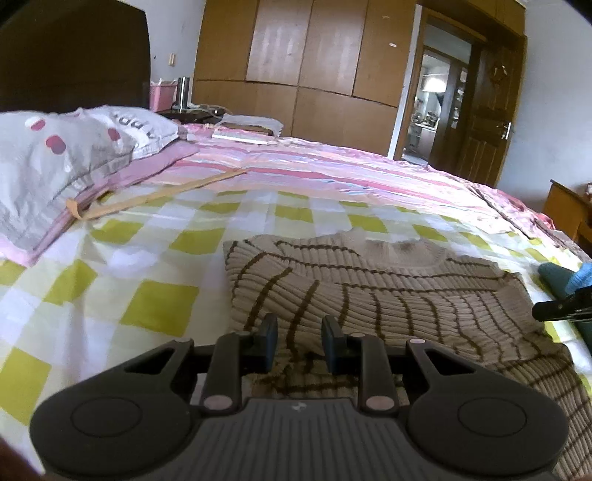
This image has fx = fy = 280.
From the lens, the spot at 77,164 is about 30cm away.
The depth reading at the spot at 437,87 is 360cm.
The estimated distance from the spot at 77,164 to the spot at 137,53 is 101cm.
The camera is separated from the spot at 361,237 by 35cm.
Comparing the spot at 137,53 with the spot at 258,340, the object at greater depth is the spot at 137,53.
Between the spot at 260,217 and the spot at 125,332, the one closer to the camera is the spot at 125,332.
